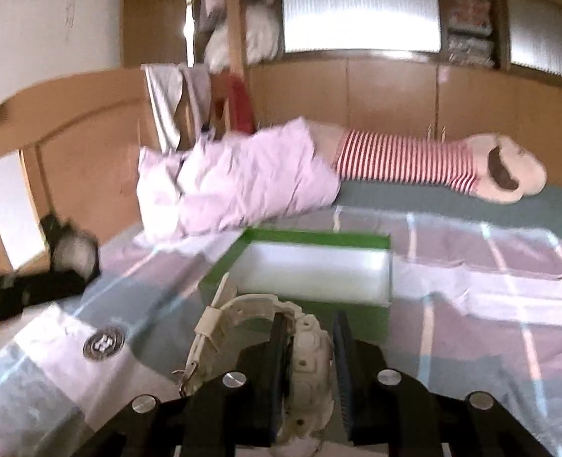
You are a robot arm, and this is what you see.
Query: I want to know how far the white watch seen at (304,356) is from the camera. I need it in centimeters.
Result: approx. 9.8 centimetres
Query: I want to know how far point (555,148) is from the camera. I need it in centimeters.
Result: approx. 91.2 centimetres
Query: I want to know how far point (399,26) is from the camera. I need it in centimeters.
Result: approx. 104.5 centimetres
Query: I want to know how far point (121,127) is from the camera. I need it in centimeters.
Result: approx. 71.2 centimetres
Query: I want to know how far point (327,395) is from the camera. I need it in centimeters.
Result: approx. 9.5 centimetres
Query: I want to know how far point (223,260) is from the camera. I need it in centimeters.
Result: approx. 50.7 centimetres
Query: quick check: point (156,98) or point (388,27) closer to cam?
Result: point (156,98)
